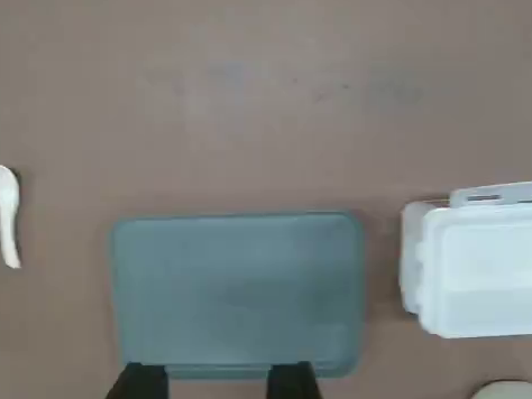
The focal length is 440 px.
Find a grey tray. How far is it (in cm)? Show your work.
Position in the image: (225, 296)
Endpoints: (113, 298), (363, 293)
Size in the image = √((363 - 113)² + (298 - 293)²) = 250 px
True size ≈ 35.7 cm
Distance from the camera = focal length × true size / size in the image = 440 × 35.7 / 250 = 62.8 cm
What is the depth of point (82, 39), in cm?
55.3
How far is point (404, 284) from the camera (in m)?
0.590
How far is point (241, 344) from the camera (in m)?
0.639
